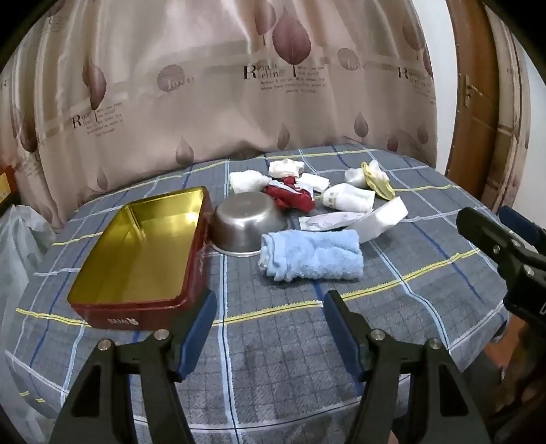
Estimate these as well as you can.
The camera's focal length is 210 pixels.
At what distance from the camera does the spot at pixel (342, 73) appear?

44.2 cm.

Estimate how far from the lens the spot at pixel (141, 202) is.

33.7 cm.

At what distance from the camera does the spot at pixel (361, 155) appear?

53.4 cm.

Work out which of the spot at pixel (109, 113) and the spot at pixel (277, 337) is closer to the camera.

The spot at pixel (277, 337).

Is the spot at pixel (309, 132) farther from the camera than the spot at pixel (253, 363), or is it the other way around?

The spot at pixel (309, 132).

